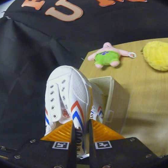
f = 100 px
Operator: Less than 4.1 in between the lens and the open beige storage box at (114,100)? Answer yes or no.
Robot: no
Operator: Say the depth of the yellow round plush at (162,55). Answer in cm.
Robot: I'd estimate 24.4 cm.
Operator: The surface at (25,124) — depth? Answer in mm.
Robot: 736 mm.
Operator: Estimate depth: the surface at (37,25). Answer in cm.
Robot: 65.8 cm from the camera.
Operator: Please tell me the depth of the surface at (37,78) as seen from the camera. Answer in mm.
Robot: The surface at (37,78) sits about 850 mm away.
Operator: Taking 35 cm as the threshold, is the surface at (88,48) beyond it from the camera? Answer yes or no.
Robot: yes
